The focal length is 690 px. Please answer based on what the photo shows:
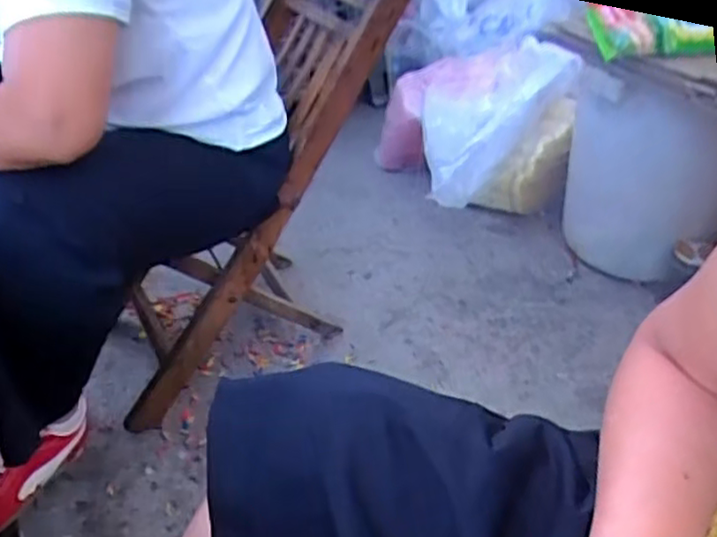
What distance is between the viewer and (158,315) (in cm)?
137.0

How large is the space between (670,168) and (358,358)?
0.699 meters

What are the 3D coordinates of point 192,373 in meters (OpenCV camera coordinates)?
(-0.284, 0.179, 1.186)

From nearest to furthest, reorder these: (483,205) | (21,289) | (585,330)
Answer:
(21,289), (585,330), (483,205)

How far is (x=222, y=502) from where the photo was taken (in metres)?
0.538

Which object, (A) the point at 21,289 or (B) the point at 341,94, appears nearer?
(A) the point at 21,289

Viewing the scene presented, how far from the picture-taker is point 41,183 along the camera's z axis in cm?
68.4

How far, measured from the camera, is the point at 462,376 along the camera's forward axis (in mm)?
1234

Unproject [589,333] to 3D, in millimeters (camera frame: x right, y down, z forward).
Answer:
(435, 122, 1308)

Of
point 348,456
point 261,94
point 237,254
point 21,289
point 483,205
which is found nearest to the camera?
point 348,456

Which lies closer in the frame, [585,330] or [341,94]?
[341,94]

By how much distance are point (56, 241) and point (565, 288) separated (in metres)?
1.015

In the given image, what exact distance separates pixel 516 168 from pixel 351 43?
23.31 inches

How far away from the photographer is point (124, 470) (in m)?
1.095

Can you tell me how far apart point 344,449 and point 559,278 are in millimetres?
1044

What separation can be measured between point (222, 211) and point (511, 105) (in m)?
0.741

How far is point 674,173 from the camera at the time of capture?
133.2 centimetres

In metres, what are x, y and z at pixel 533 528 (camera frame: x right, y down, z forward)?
(0.113, 0.167, 0.446)

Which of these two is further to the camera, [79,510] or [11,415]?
[79,510]

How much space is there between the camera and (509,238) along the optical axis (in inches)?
60.16

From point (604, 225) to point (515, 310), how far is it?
0.269 m

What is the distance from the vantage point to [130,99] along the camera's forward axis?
833mm

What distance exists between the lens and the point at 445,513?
469mm
